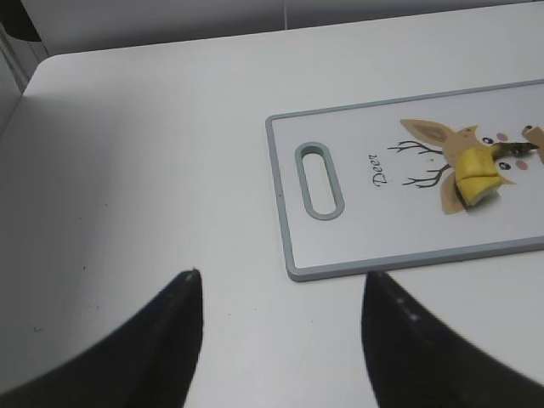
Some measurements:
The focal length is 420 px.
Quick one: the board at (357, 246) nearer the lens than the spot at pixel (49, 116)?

yep

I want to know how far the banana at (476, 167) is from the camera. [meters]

0.403 meters

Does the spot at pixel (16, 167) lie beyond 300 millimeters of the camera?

yep

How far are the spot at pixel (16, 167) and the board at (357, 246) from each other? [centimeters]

40.7 centimeters

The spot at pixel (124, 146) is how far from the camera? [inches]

20.1 inches

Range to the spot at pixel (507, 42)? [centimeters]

59.0 centimeters

